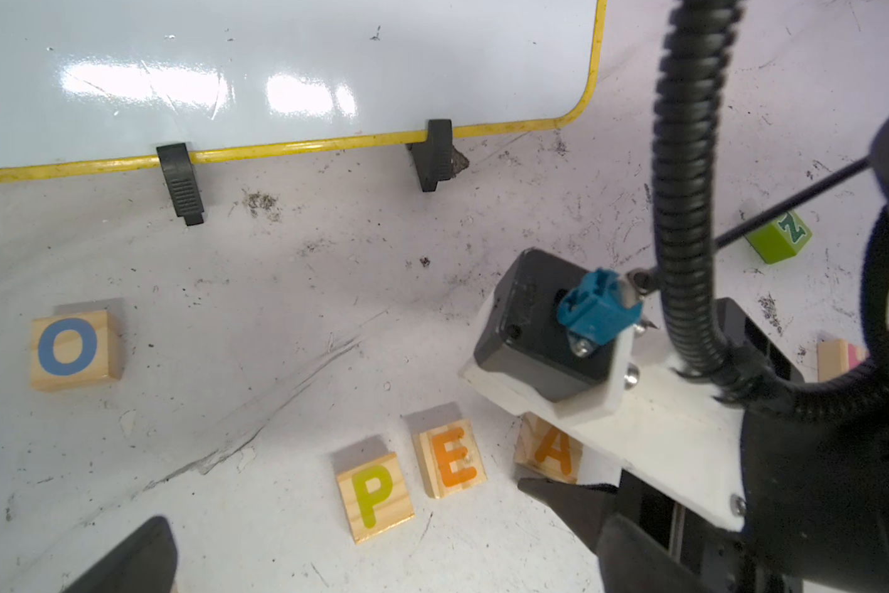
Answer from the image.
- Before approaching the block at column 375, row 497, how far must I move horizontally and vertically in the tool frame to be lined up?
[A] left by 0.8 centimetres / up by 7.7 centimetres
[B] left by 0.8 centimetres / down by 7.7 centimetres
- [B] left by 0.8 centimetres / down by 7.7 centimetres
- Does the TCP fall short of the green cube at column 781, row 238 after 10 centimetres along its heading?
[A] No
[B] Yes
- [B] Yes
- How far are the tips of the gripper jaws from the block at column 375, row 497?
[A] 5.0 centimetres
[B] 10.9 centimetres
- [B] 10.9 centimetres
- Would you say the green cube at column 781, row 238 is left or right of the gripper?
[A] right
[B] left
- [A] right
